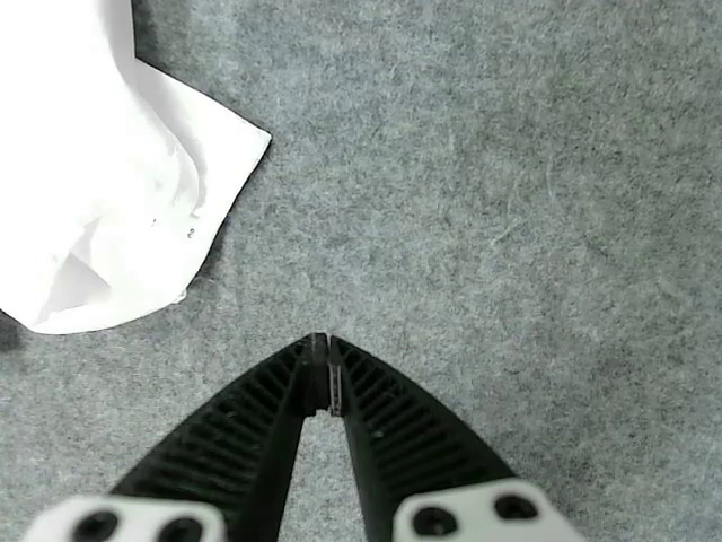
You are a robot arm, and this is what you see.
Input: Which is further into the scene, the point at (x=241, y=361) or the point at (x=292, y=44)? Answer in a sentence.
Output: I'd go with the point at (x=241, y=361).
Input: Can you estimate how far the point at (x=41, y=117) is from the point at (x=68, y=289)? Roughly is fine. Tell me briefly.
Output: Straight line: 3 in.
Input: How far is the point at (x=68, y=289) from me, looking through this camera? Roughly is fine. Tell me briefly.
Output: Roughly 9 in from the viewpoint.
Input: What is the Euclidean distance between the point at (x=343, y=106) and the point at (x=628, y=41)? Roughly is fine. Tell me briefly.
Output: roughly 5 in
